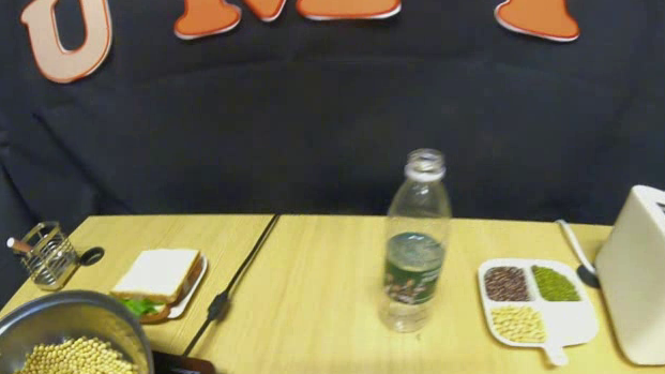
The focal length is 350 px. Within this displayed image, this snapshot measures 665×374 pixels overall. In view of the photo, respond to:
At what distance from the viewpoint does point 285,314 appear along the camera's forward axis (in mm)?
424

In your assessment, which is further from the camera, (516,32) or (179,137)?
(179,137)

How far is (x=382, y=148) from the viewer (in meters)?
0.59

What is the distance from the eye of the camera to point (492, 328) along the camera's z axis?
0.35 meters

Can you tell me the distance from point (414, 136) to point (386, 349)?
38.4cm

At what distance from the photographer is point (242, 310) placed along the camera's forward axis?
0.43 meters

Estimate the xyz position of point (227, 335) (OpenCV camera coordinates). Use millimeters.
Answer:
(-136, 215, 391)

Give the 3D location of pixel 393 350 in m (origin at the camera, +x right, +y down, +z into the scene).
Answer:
(0.075, 0.212, 0.353)

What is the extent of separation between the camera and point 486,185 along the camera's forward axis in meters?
0.60

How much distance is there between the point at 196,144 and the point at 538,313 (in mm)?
644

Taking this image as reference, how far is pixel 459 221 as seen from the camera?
59.4 cm

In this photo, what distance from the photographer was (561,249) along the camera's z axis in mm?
483

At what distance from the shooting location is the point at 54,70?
52.5cm

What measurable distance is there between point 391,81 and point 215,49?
0.29m

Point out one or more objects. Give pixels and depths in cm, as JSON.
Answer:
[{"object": "cooktop", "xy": [186, 373], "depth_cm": 28.2}, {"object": "pot", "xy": [47, 327], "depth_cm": 26.2}]

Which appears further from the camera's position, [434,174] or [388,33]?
[388,33]

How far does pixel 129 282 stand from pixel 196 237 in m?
0.19

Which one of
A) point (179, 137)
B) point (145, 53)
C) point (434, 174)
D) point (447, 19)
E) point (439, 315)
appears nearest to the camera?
point (434, 174)
